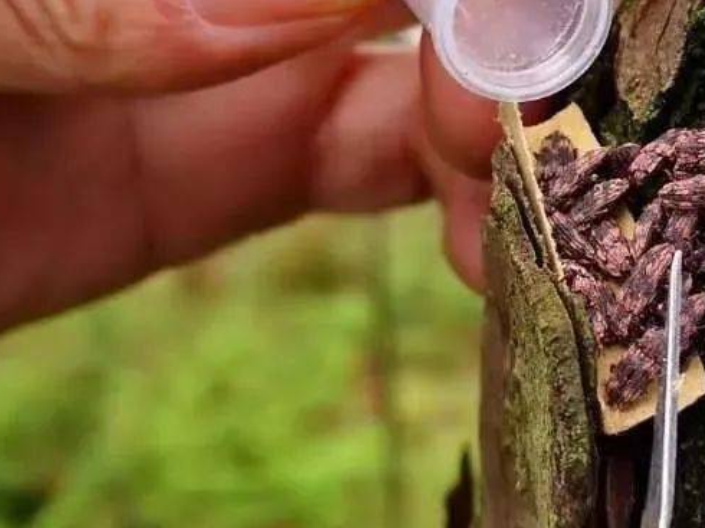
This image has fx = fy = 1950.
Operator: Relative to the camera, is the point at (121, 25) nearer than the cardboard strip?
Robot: No.
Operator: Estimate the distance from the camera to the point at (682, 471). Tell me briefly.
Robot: 0.158 metres, roughly.
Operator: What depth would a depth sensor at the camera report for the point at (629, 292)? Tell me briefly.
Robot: I'd say 0.159 metres.
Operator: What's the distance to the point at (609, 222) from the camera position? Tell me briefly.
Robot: 0.162 metres or so.
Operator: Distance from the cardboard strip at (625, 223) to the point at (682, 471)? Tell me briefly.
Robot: It comes to 0.021 metres.
